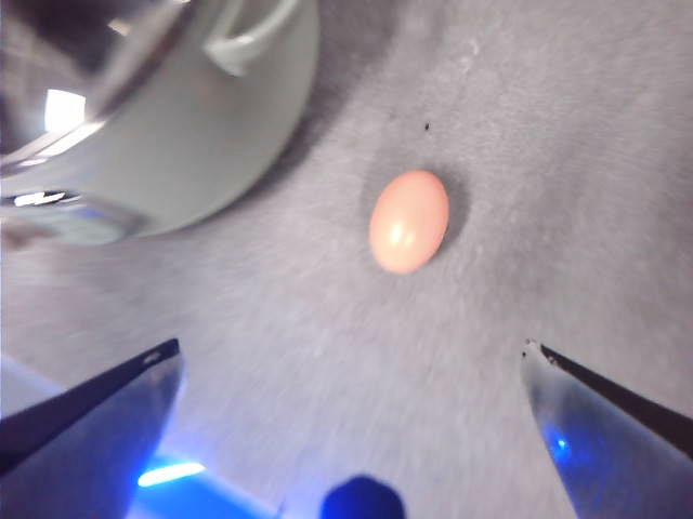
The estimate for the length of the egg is six centimetres.
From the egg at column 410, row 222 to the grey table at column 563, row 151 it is ten centimetres.
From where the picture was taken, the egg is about twenty-seven centimetres away.
